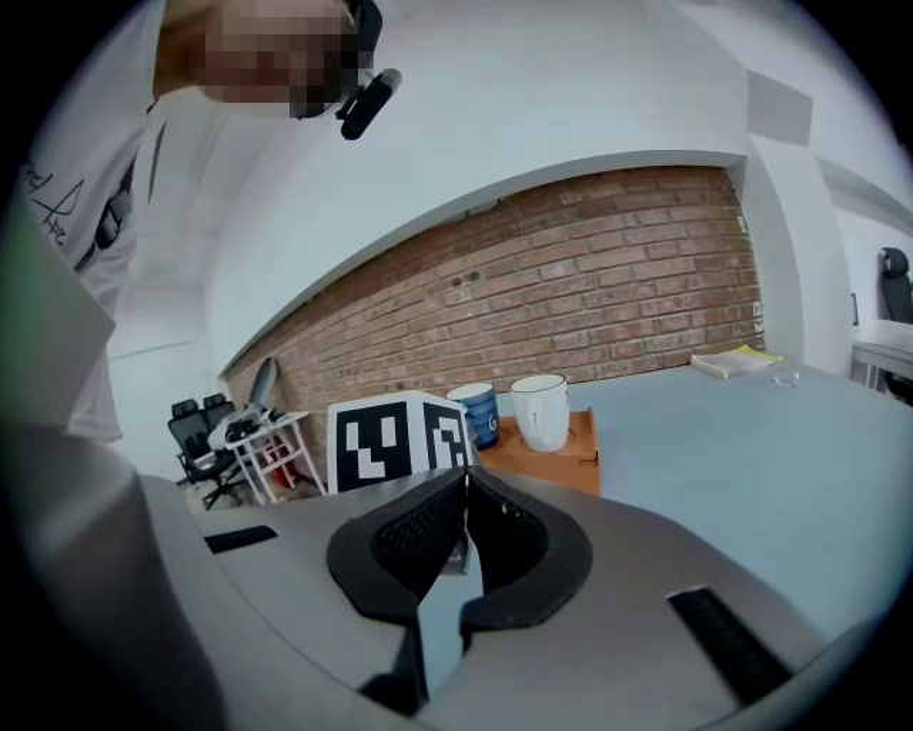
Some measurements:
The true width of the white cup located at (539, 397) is 6.8 cm.
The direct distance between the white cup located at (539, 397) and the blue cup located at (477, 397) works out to 9.0 cm.
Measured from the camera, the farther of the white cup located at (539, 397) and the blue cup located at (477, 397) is the blue cup.
